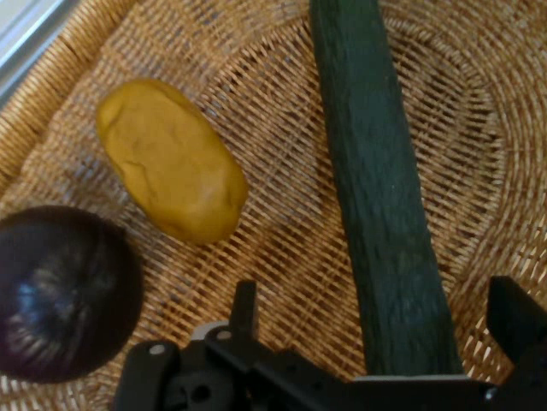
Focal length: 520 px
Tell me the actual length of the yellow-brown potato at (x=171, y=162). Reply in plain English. Judging from the image, the yellow-brown potato at (x=171, y=162) is about 90 millimetres long.
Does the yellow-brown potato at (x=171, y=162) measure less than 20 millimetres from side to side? no
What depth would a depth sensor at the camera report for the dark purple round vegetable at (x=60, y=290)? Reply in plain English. The dark purple round vegetable at (x=60, y=290) appears at a camera distance of 220 millimetres.
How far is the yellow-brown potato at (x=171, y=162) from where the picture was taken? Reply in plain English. Looking through the camera, the yellow-brown potato at (x=171, y=162) is about 238 millimetres away.
